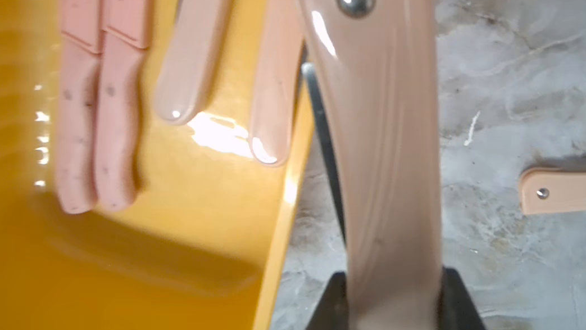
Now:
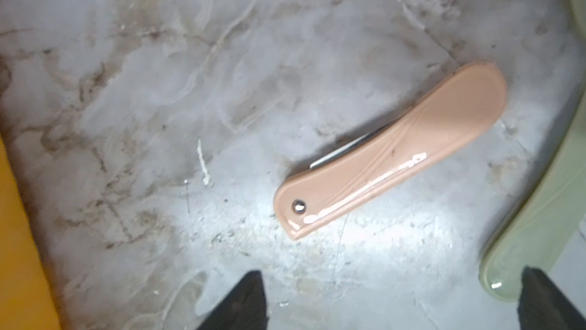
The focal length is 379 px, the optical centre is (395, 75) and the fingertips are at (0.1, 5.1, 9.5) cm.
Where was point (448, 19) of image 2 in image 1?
out of view
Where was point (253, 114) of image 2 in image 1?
[532, 112]
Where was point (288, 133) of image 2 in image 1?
[550, 136]
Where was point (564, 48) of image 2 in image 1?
out of view
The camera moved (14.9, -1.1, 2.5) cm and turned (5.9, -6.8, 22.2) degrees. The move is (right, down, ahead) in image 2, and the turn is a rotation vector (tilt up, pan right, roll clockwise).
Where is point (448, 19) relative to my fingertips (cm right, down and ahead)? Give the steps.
In image 1: out of view, so can't triangulate
Estimated depth ~ 13.7 cm
Right of the camera = (x - centre x) * depth / focal length = (448 - 395) * 13.7 / 379 = 1.9 cm
Down from the camera = (y - centre y) * depth / focal length = (19 - 75) * 13.7 / 379 = -2.0 cm
From the fingertips = (right, down, depth) - fingertips = (1.9, -2.0, 13.7) - (0.1, 5.1, 9.5) = (1.8, -7.1, 4.2) cm
Would closing now pinch that exact spot? no
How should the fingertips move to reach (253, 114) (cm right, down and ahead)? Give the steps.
In image 1: (532, 112)
Lens distortion: small
Without the rotation = (532, 112) rotated by (-5.9, 6.8, -22.2) degrees = (598, 87)
Disparity in x = 598 - 253 = 345 px
Pixels from centre = 598 - 395 = 203 px
Depth = (focal length * move right - pixels from centre * move ahead) / disparity = (379 * 14.9 - 203 * 2.5) / 345 = (5647.1 - 507.5) / 345 = 5139.6 / 345 = 14.9 cm
Right of the camera = (x - centre x) * depth / focal length = (253 - 395) * 14.9 / 379 = -5.6 cm
Down from the camera = (y - centre y) * depth / focal length = (114 - 75) * 14.9 / 379 = 1.5 cm
From the fingertips = (right, down, depth) - fingertips = (-5.6, 1.5, 14.9) - (0.1, 5.1, 9.5) = (-5.7, -3.6, 5.4) cm
Would closing now pinch that exact spot? no
